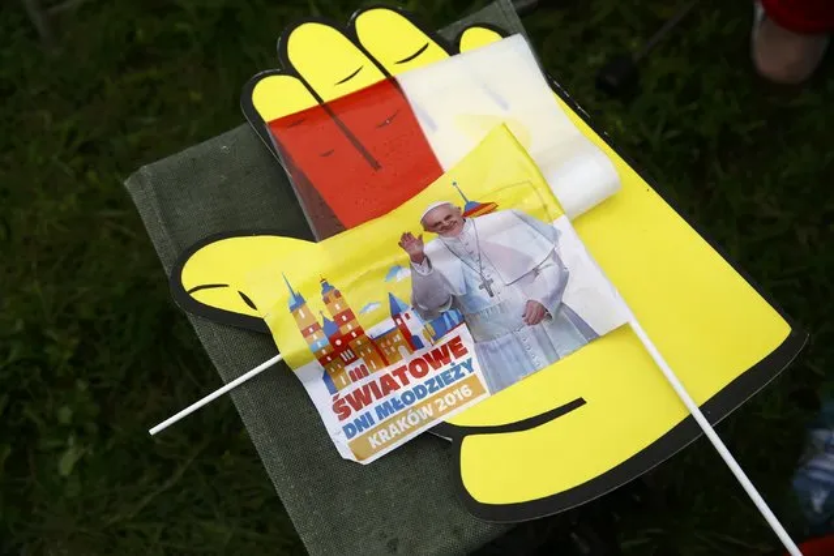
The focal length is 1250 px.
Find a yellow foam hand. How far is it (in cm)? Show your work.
Pixel: (616, 234)
Opposite edges: (251, 88), (721, 417)
Size in pixels = sqrt((721 - 251)^2 + (417 - 88)^2) = 574 px
True size ≈ 55.2 cm
Distance from the camera = focal length * true size / size in pixels = 1250 * 55.2 / 574 = 120.2 cm
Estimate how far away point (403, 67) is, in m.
1.307
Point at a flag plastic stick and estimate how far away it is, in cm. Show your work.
Pixel: (216, 394)
Opposite edges: (150, 433), (282, 355)
Size in pixels = sqrt((282 - 150)^2 + (433 - 355)^2) = 153 px
True size ≈ 14.7 cm
Distance from the camera = focal length * true size / size in pixels = 1250 * 14.7 / 153 = 120.1 cm
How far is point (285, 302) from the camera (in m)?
1.195
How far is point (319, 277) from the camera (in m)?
1.201
